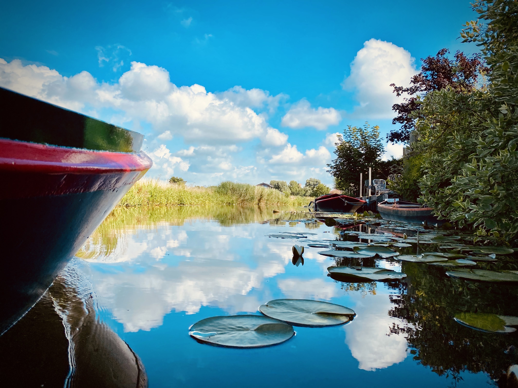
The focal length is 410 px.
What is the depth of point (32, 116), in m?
0.811
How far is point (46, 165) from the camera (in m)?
0.810
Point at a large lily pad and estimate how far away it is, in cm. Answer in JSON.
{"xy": [242, 330], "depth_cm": 94.7}
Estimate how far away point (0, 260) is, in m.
0.824
